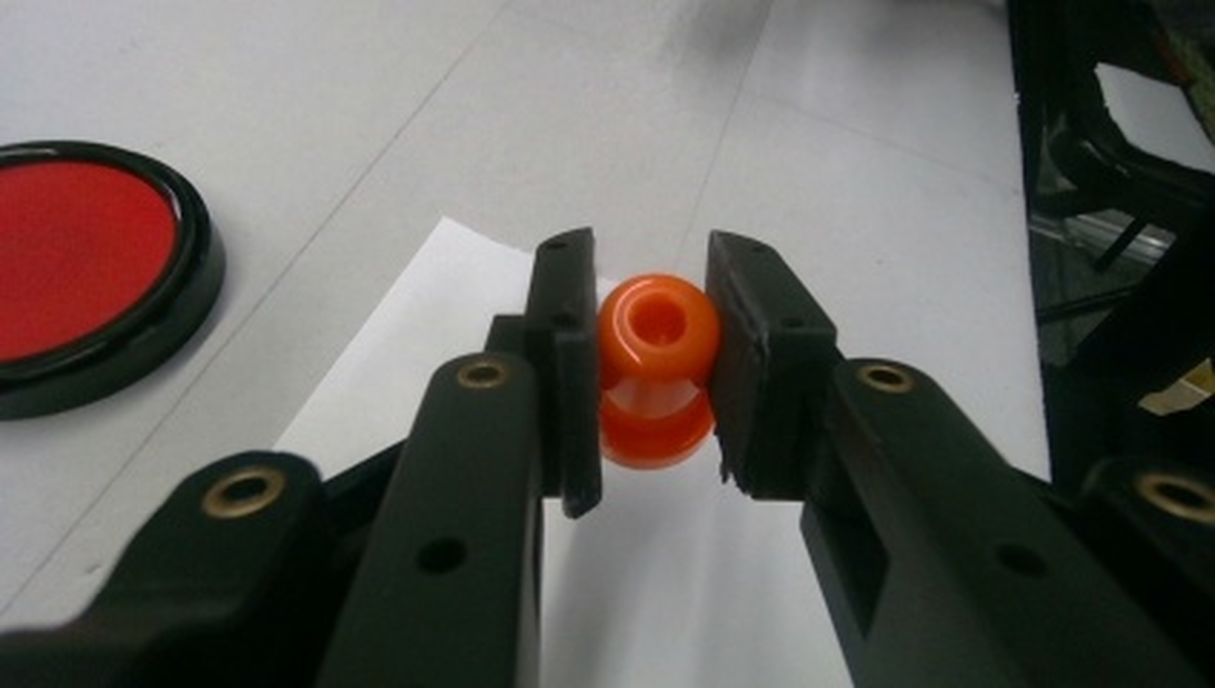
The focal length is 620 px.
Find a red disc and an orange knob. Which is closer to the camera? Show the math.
Red disc: pixel (87, 216), depth ~ 14.0 cm
Orange knob: pixel (660, 331), depth ~ 10.0 cm
Compare the depths: 10.0 < 14.0
Closer to the camera: orange knob
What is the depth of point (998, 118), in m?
0.243
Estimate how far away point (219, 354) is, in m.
0.140
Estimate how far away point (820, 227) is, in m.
0.194
